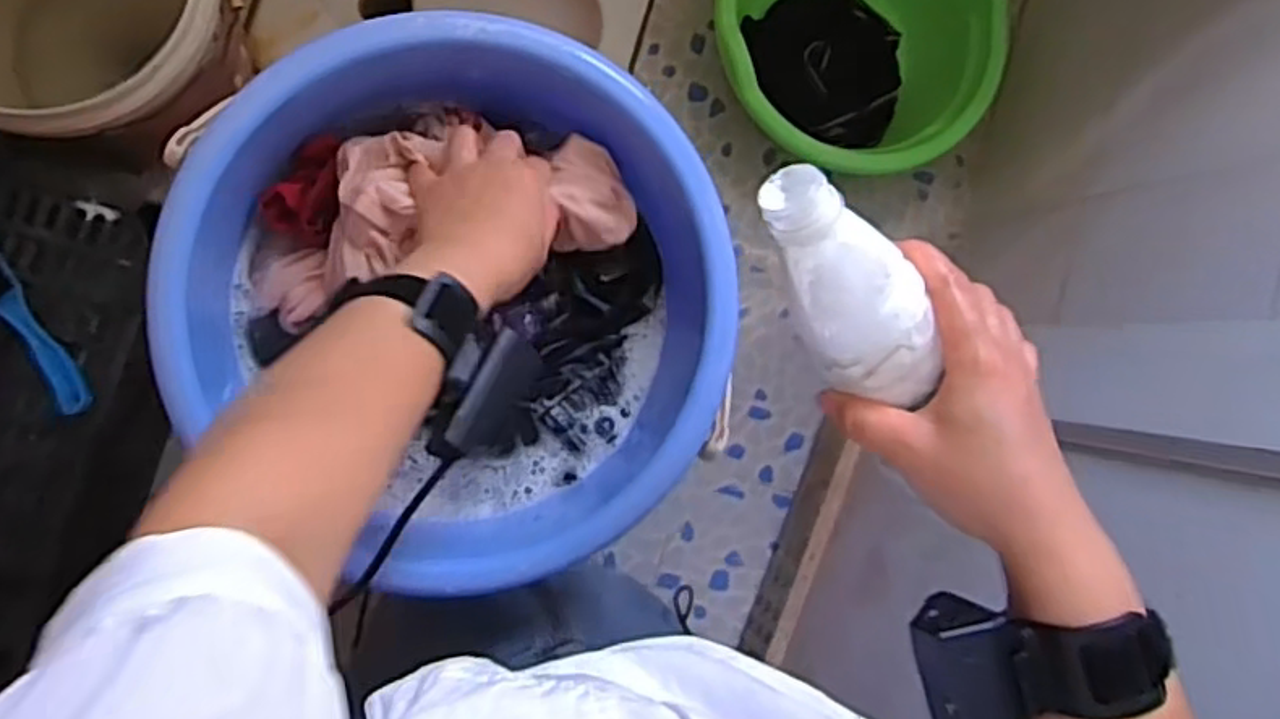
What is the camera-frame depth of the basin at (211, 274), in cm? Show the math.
Edges: (146, 300), (738, 300)
Real size across the view ≈ 36.2 cm
Apparent size = 738 - 146 = 592 px
Focal length ≈ 930 px
Depth = focal length · real size / apparent size = 930 · 36.2 / 592 = 56.9 cm
